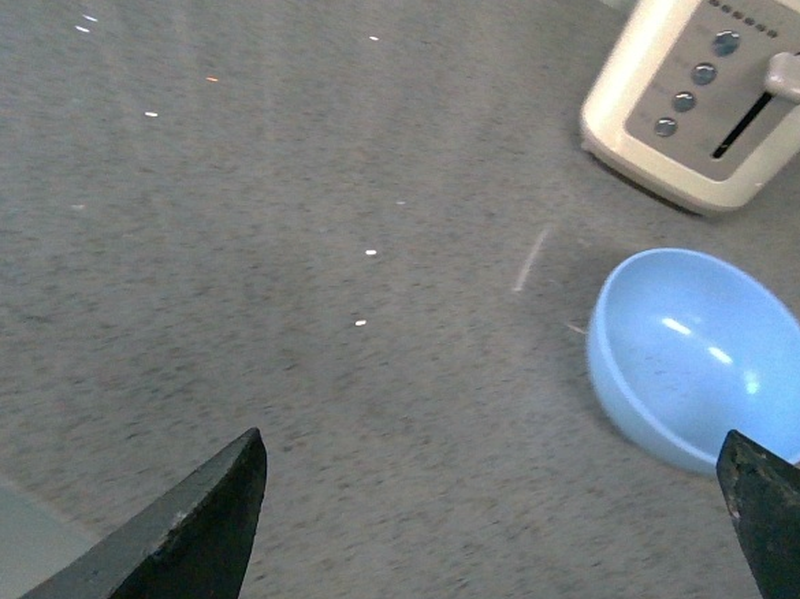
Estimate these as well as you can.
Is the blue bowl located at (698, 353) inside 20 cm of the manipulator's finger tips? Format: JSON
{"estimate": false}

